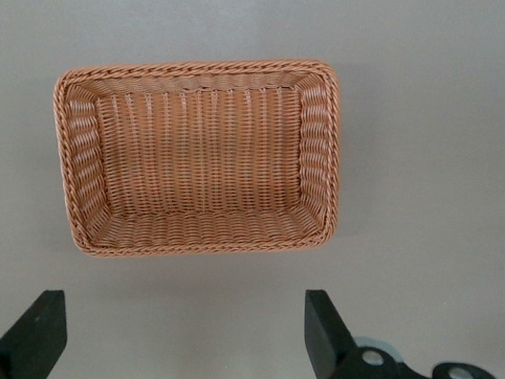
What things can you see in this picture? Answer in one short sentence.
An empty woven basket on a plain grey surface, with two black gripper fingers at the bottom edge.

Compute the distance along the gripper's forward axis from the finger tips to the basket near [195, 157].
Around 39.5 cm

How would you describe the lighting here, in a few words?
Soft and even, slightly dim

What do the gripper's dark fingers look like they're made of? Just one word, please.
Plastic

